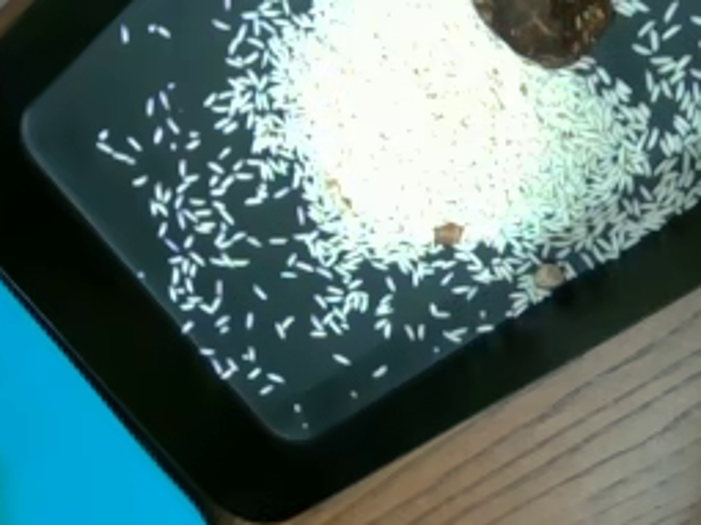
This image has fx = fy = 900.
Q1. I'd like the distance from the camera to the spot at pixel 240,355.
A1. About 354 mm

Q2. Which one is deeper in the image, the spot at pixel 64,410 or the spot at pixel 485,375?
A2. The spot at pixel 64,410

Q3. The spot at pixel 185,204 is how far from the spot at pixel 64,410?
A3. About 119 mm

